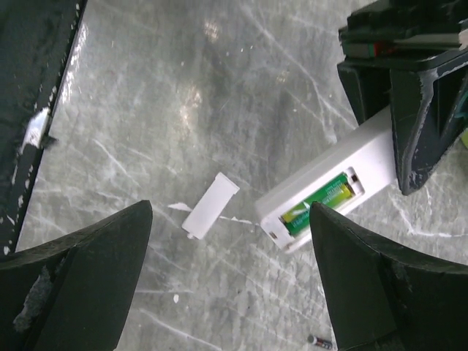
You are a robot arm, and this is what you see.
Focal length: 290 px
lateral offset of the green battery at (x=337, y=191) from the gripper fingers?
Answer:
right 0.061 m
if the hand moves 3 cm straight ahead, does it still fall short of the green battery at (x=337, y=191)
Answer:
nope
